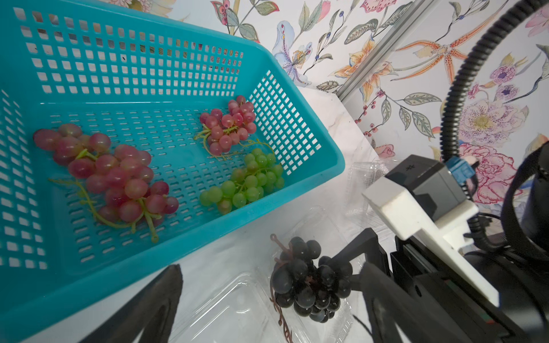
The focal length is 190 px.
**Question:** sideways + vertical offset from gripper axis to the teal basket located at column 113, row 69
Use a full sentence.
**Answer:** For a straight-on approach to the teal basket located at column 113, row 69, shift the end effector 7.6 in to the left and 3.2 in up.

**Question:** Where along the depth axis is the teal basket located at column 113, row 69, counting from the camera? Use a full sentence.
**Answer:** Relative to the camera, the teal basket located at column 113, row 69 sits at a depth of 9.2 in.

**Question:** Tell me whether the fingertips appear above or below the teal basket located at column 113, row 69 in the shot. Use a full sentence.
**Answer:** In the shot, the fingertips are below the teal basket located at column 113, row 69.

